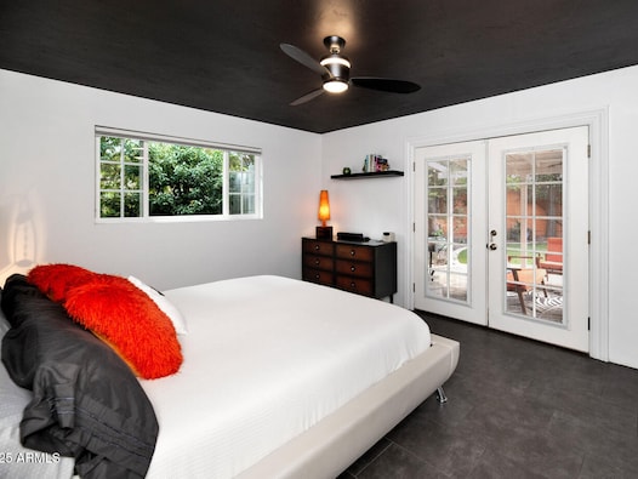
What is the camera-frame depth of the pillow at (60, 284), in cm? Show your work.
Edge pixels: (26, 275), (96, 275)
Physical size parallel to the image plane ≈ 33.1 cm
Apparent size = 96 - 26 = 70 px
Focal length ≈ 360 px
Distance = focal length × physical size / apparent size = 360 × 33.1 / 70 = 170.2 cm
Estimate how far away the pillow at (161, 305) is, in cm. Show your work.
Edge pixels: (130, 275), (184, 334)
Physical size parallel to the image plane ≈ 39.8 cm
Apparent size = √((184 - 130)² + (334 - 275)²) = 80 px
Distance = focal length × physical size / apparent size = 360 × 39.8 / 80 = 179.1 cm
